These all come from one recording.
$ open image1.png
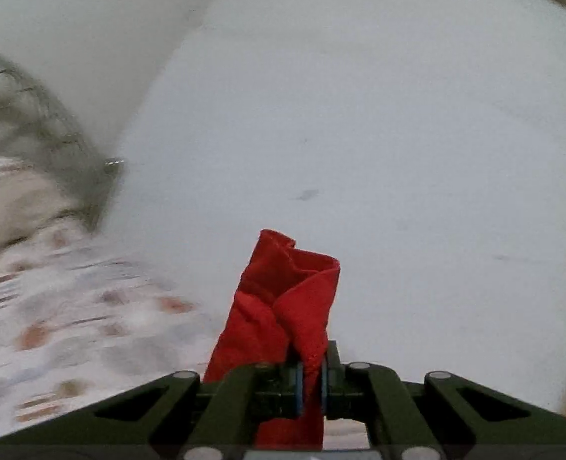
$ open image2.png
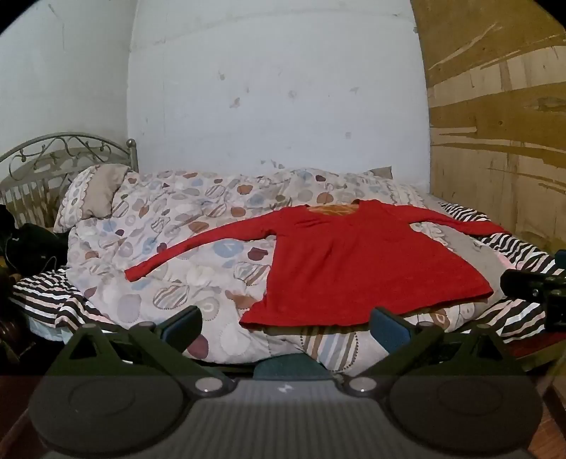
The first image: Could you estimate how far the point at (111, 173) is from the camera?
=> 1.64 metres
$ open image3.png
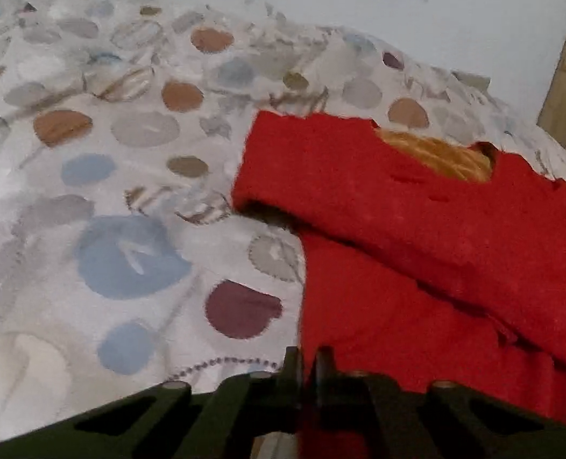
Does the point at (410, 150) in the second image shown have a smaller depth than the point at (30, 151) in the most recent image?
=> no
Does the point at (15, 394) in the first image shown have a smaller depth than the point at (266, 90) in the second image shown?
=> yes
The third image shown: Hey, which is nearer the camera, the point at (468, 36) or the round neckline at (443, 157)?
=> the round neckline at (443, 157)
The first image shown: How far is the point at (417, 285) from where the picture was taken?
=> 1.37 metres
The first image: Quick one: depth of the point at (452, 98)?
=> 1.50 metres
